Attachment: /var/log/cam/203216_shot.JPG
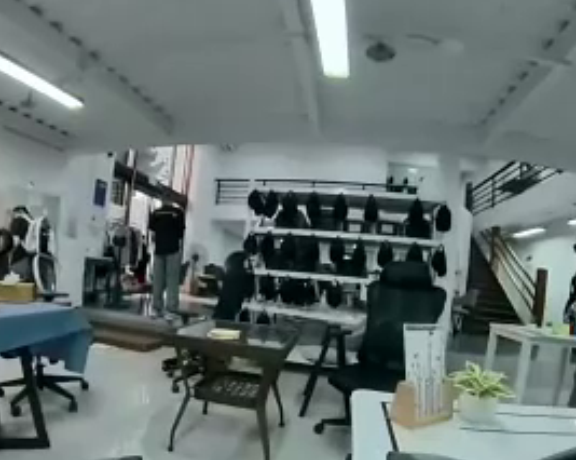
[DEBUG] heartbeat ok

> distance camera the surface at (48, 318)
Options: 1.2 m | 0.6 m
1.2 m
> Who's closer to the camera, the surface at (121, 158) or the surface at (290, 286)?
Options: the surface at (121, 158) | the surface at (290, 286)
the surface at (290, 286)
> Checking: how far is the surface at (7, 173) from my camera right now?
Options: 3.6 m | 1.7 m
3.6 m
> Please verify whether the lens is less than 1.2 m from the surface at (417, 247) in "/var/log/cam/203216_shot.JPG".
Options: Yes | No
No
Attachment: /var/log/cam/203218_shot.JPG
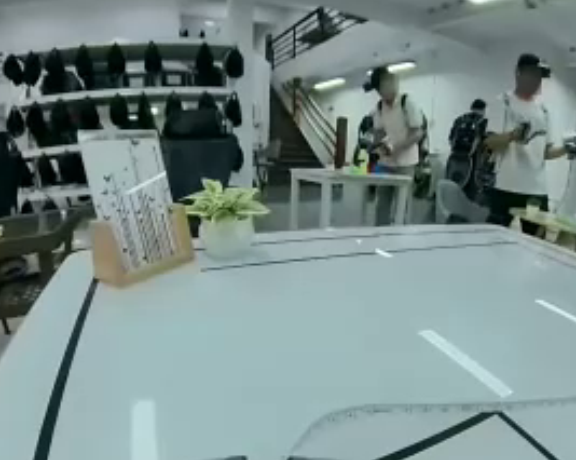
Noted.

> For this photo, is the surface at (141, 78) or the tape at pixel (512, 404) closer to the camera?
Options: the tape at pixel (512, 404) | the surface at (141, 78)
the tape at pixel (512, 404)
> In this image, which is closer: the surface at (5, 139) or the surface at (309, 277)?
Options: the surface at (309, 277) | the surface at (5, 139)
the surface at (309, 277)
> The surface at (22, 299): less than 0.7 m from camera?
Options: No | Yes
No
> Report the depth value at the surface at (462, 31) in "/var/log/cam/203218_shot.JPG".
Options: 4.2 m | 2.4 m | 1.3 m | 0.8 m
4.2 m
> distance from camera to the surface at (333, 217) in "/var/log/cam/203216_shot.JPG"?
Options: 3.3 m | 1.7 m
3.3 m
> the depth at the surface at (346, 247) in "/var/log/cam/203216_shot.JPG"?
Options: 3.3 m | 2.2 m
3.3 m
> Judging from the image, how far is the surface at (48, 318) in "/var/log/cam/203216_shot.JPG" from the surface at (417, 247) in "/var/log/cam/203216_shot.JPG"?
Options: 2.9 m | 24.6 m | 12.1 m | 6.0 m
2.9 m
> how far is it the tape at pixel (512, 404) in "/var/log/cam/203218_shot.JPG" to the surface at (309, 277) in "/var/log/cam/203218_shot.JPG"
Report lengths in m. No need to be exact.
0.2 m
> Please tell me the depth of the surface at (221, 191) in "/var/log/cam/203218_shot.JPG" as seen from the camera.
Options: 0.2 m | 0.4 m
0.4 m
